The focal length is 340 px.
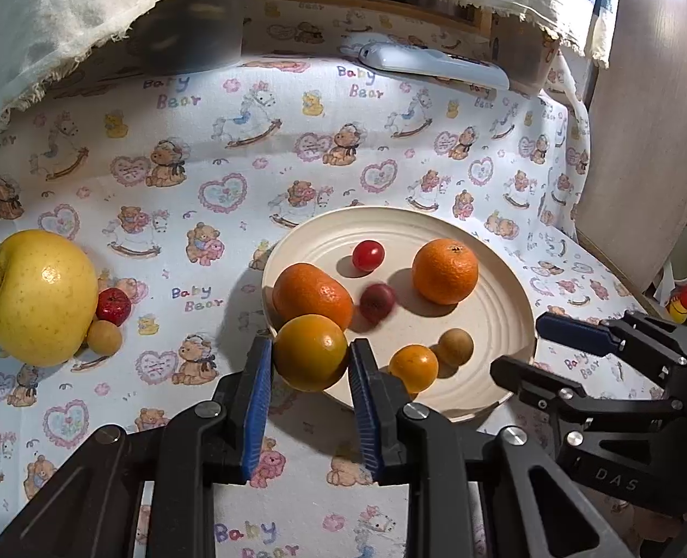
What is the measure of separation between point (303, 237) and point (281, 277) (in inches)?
2.83

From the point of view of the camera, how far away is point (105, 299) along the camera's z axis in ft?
0.594

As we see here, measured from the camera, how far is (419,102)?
0.238 m

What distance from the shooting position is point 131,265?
0.218m

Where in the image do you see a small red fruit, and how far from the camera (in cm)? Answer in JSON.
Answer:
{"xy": [113, 307], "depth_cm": 18.1}

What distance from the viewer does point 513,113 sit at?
29.1 centimetres

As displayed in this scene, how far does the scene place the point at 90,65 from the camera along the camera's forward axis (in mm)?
175

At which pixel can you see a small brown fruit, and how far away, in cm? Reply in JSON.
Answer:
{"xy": [103, 337], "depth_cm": 16.5}

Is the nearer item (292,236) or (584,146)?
(292,236)

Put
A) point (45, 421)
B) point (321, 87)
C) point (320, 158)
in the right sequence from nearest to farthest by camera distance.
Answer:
point (45, 421), point (321, 87), point (320, 158)

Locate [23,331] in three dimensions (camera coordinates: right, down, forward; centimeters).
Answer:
(-16.6, 3.2, 11.4)

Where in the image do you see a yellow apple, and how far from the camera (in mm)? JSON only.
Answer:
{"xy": [37, 298], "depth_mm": 118}

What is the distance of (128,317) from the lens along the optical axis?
199mm

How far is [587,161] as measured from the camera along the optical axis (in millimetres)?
338

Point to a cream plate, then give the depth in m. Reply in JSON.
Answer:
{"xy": [494, 327], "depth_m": 0.233}

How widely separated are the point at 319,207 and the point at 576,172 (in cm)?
37.0

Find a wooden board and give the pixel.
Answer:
(657, 142)

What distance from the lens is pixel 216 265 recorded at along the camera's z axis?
0.799 feet

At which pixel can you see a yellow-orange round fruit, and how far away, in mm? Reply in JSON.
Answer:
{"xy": [312, 366], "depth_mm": 111}

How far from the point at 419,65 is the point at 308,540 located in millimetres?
309

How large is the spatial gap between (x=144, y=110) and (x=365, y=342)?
182 mm

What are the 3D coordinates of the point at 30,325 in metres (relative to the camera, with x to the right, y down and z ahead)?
(-0.161, 0.028, 0.116)
